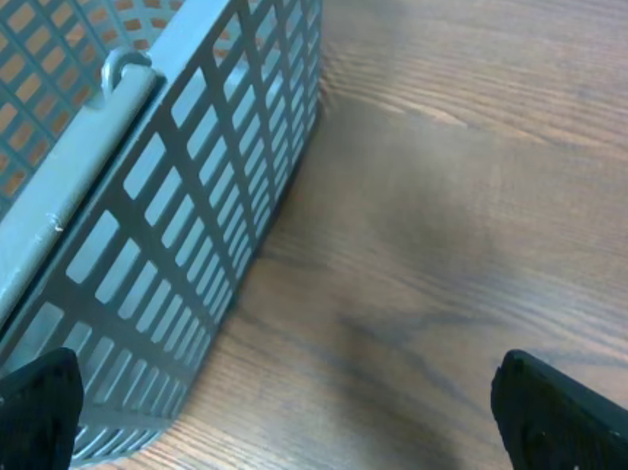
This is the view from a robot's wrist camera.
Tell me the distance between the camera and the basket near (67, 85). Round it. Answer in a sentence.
Its depth is about 45 centimeters.
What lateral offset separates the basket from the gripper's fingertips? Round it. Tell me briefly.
21 centimeters left to line up with the basket.
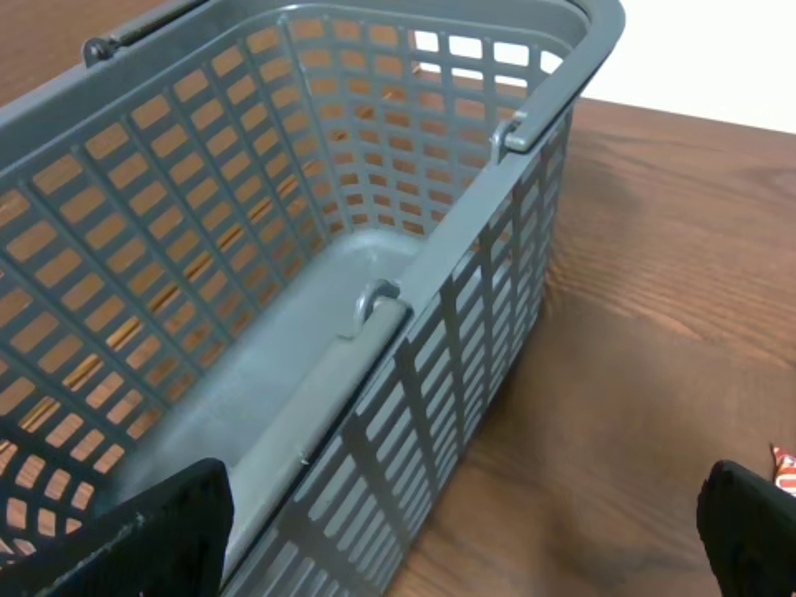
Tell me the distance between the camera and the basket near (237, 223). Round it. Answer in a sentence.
Its depth is about 44 centimeters.
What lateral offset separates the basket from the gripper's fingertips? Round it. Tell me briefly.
18 centimeters left to line up with the basket.
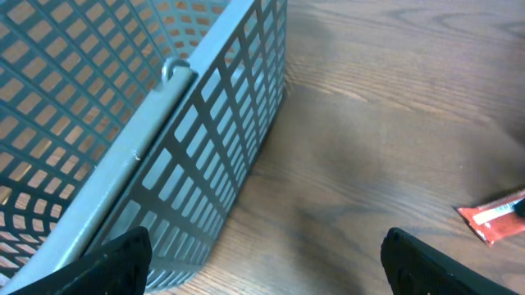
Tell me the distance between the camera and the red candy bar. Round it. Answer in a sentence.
Its depth is about 34 centimeters.
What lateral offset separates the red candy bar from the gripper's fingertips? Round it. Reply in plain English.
29 centimeters right to line up with the red candy bar.
